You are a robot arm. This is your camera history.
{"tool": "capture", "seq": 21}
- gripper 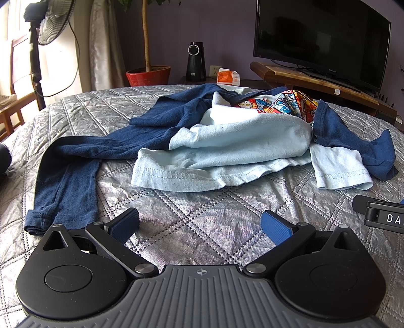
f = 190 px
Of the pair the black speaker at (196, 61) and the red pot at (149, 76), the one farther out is the black speaker.
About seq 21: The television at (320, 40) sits 74.0 centimeters from the camera.
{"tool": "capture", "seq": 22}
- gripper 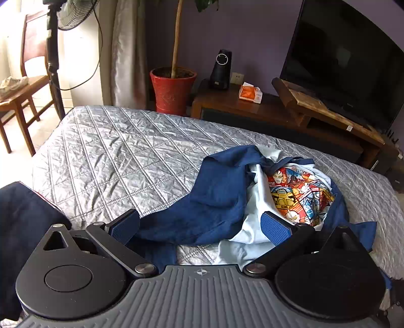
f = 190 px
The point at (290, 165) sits 44.6 centimeters from the camera.
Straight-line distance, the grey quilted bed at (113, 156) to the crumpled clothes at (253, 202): 31.5 centimeters.
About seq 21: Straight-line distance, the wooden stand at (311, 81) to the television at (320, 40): 31.2 centimeters.
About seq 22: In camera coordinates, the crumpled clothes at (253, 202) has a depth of 35.2 centimeters.
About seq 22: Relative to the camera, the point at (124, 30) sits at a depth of 74.5 centimeters.
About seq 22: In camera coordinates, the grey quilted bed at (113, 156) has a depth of 39.6 centimeters.
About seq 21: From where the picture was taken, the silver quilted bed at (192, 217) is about 15.6 centimeters away.
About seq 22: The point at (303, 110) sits 85.9 centimeters from the camera.
